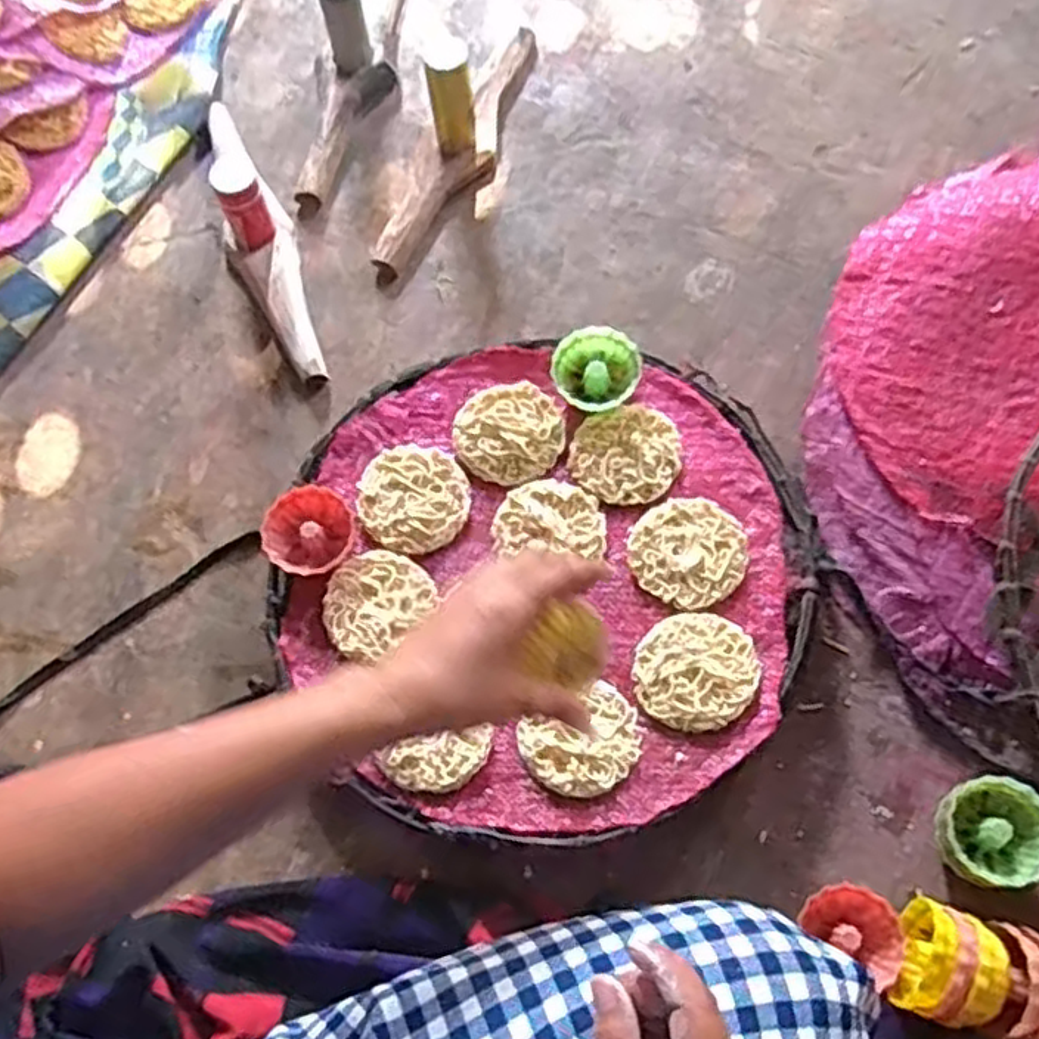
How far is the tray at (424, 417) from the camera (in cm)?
62.9
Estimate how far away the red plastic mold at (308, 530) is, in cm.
62.7
